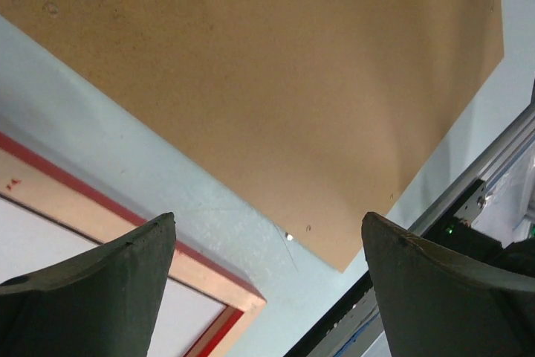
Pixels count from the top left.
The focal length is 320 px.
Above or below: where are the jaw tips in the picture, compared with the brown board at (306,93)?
below
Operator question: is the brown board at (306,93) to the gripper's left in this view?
no
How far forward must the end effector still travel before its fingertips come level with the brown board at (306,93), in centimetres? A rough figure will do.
11
